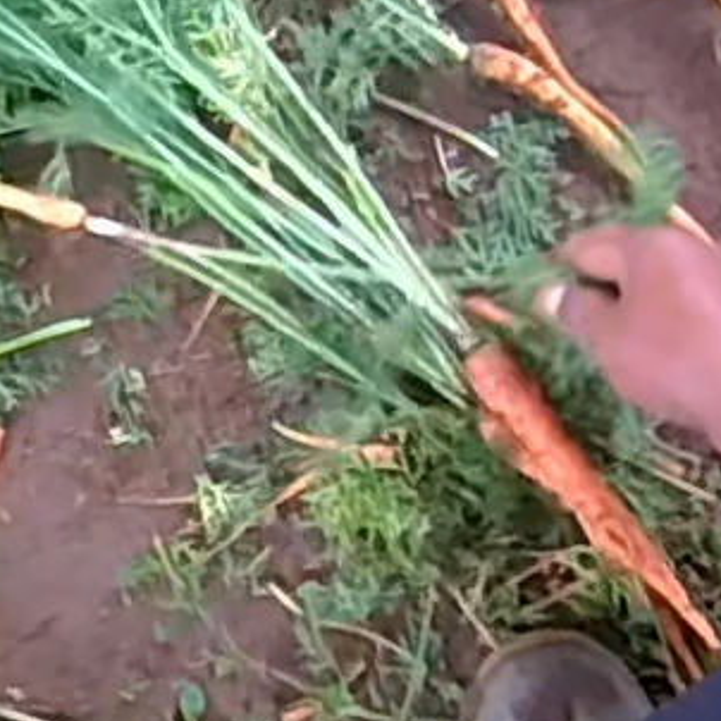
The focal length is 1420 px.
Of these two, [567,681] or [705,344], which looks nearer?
[705,344]

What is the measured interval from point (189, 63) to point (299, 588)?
246 millimetres

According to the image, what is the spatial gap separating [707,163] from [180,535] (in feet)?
1.023

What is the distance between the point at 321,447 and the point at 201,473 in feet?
0.193

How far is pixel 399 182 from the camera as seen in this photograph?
27.02 inches

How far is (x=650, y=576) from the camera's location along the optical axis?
61.6cm

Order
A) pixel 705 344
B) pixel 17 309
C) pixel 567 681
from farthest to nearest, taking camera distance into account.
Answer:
pixel 17 309 > pixel 567 681 > pixel 705 344

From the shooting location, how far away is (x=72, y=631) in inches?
25.39

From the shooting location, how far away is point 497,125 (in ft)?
2.261

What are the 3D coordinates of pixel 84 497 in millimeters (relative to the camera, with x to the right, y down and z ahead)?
(-128, 63, 656)

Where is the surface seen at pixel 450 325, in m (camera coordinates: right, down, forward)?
(0.040, -0.016, 0.635)

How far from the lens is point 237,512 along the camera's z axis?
0.648m

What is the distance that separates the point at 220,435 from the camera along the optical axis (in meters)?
0.664

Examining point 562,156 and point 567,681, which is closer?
point 567,681

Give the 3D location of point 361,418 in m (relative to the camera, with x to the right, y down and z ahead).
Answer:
(0.000, 0.027, 0.652)

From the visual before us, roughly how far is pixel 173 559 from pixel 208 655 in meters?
0.046

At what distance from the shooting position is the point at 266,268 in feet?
2.148

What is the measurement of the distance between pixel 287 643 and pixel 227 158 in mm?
222

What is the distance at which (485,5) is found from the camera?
0.702 metres

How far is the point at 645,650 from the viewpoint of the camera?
628mm

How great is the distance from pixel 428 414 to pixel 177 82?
0.191 metres

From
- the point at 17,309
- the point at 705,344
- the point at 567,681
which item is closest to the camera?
the point at 705,344

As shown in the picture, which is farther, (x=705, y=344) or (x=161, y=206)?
(x=161, y=206)
